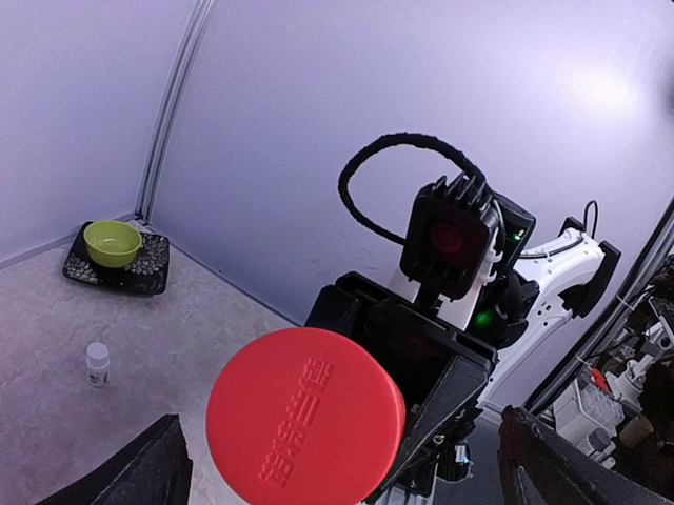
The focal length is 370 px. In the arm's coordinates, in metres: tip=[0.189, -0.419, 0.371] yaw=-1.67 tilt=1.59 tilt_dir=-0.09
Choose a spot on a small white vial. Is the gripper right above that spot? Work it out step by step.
Small white vial: pixel (97, 351)
Spot straight below the gripper: (343, 436)
Offset right in the image ≈ -0.204 m
Offset up in the image ≈ 0.239 m
Image right, in the arm's axes = (cos(yaw), sin(yaw)) = (cos(-1.67), sin(-1.67)) = (-0.099, -0.995)
Image up, in the arm's axes = (-sin(yaw), cos(yaw)) = (0.995, -0.099)
Move = offset right × image right + offset up × image up = -0.204 × (-0.099, -0.995) + 0.239 × (0.995, -0.099) = (0.258, 0.179) m
Target = tip + move = (0.189, -0.419) + (0.258, 0.179) = (0.447, -0.240) m
Length of the move = √(0.258² + 0.179²) = 0.314 m
Lined up (within 0.02 m)? 0.314 ≥ 0.02, so no
